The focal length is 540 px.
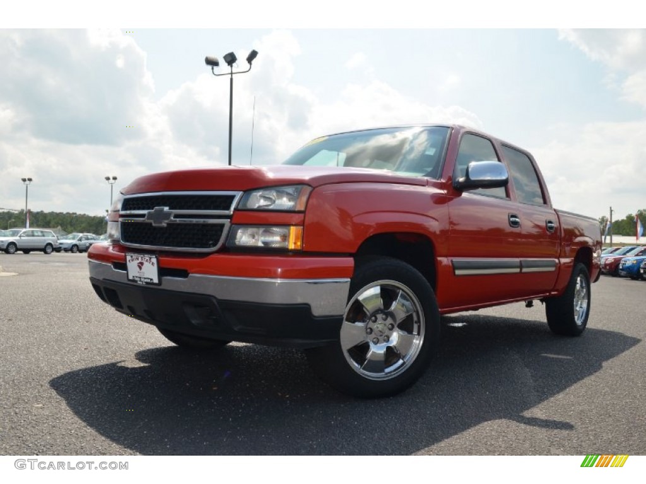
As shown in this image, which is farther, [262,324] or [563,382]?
[563,382]

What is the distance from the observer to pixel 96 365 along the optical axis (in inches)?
150

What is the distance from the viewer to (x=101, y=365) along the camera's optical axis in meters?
3.80

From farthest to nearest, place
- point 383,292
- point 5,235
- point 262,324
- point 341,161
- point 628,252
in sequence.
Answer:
point 5,235
point 628,252
point 341,161
point 383,292
point 262,324

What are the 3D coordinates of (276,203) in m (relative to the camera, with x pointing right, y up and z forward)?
(-0.24, 0.20, 2.77)

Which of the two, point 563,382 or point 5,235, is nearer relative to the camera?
point 563,382

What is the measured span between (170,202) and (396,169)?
1611mm

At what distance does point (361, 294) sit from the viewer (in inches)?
120

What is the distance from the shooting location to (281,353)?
14.3 ft

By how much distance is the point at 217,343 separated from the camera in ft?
14.2

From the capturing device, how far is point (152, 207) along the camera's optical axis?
3.23 meters

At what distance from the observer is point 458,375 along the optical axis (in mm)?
3861

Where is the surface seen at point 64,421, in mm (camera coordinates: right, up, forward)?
(-1290, -897, 2695)

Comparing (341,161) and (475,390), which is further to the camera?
(341,161)

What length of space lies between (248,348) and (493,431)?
7.58 feet

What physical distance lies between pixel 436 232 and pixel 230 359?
183 centimetres

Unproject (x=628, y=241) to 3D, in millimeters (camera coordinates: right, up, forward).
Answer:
(44839, 139, 79375)

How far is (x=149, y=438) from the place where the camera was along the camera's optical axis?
252 centimetres

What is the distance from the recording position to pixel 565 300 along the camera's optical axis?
559 centimetres

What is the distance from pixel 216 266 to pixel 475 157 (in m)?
2.60

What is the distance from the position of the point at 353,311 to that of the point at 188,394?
1.09 metres

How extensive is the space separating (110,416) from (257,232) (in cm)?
122

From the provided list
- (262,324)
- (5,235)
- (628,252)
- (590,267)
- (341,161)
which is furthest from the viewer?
(5,235)
